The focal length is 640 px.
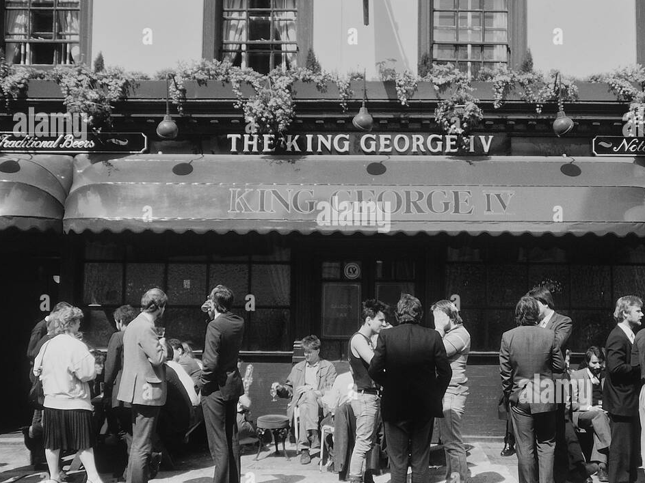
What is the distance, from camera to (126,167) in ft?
31.0

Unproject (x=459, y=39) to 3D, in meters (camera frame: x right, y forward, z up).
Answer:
(2.13, 9.90, 3.13)

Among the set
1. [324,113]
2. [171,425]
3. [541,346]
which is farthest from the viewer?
[324,113]

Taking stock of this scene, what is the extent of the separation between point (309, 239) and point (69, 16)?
521 cm

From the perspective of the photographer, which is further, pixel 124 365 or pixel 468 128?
pixel 468 128

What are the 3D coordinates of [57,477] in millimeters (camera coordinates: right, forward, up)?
(-2929, 7234, -2618)

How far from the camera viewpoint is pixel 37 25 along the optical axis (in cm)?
1041

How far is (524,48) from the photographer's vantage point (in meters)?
9.64

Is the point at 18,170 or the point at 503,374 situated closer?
the point at 503,374

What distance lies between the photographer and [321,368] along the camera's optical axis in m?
8.65

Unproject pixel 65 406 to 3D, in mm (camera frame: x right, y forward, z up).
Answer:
(-2785, 7100, -1790)

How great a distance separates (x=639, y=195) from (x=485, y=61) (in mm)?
3075

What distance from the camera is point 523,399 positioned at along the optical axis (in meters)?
6.43

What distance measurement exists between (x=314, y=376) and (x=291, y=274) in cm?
190

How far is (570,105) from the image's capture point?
9.28 m

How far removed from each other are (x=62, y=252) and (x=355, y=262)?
176 inches

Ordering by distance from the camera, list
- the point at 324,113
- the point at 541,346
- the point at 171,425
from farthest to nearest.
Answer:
1. the point at 324,113
2. the point at 171,425
3. the point at 541,346

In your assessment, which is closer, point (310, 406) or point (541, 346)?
point (541, 346)

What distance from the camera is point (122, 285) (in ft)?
33.1

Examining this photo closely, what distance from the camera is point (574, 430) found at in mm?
7498

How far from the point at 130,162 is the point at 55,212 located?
1.25 m

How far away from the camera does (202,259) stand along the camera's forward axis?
10101 mm

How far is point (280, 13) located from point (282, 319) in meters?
4.80
